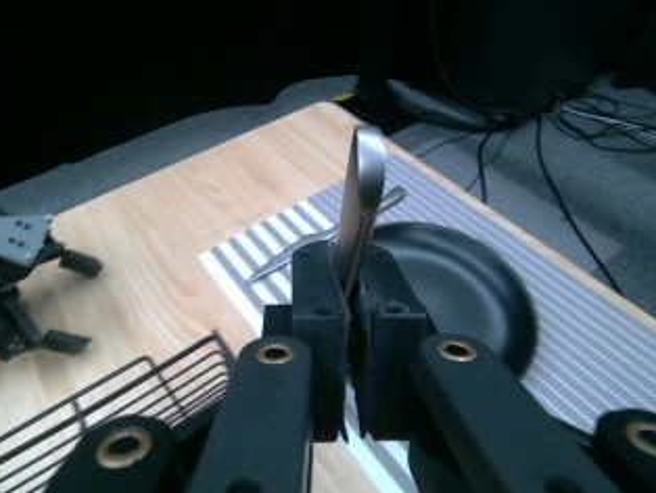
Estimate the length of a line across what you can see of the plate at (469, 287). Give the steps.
Physical size ≈ 18.2 cm
Edges: (399, 224), (532, 356)
Size in pixels = √((532 − 399)² + (356 − 224)²) = 187 px
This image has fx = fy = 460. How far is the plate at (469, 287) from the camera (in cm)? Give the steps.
Depth = focal length × physical size ÷ size in pixels = 460 × 18.2 ÷ 187 = 44.8 cm
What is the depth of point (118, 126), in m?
1.439
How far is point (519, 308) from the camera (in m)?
0.423
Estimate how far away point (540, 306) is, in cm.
45.1
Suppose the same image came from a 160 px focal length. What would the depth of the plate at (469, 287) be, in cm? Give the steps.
Depth = focal length × physical size ÷ size in pixels = 160 × 18.2 ÷ 187 = 15.6 cm
